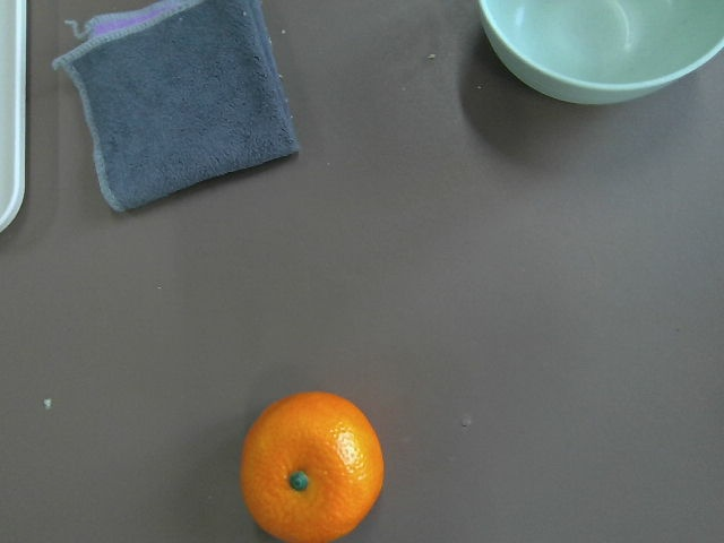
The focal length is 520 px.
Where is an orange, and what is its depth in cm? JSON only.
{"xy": [312, 466], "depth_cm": 24.3}
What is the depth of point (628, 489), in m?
0.28
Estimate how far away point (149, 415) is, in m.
0.31
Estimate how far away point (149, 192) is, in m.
0.32
